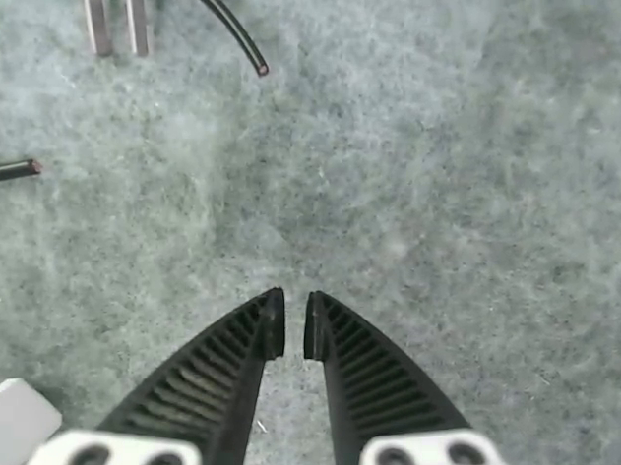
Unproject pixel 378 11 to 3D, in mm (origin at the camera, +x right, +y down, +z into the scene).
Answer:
(19, -63, 126)

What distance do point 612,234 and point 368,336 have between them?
0.276 ft

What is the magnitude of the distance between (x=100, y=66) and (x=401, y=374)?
0.12 m

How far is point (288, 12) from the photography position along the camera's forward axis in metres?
0.13

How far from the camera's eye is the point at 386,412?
0.09 m

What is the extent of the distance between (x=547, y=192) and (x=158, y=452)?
121mm

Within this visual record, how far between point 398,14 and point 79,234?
11.3 cm

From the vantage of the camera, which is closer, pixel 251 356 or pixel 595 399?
pixel 251 356

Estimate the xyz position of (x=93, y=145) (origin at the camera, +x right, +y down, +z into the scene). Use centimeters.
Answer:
(-6.3, -2.6, 13.1)

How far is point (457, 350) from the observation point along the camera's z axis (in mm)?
136

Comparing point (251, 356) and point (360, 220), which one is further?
point (360, 220)

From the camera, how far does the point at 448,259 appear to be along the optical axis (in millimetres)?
133

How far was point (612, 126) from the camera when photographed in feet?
0.42

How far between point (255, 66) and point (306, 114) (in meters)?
0.02

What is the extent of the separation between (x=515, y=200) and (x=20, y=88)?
0.15 m

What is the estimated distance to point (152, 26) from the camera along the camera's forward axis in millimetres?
128

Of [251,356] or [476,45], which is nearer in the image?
[251,356]

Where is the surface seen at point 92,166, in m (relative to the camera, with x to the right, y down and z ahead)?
(-0.064, -0.019, 0.132)

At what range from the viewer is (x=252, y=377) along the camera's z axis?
10.1 cm

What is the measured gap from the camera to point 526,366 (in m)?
0.14

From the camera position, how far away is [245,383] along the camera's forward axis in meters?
0.10
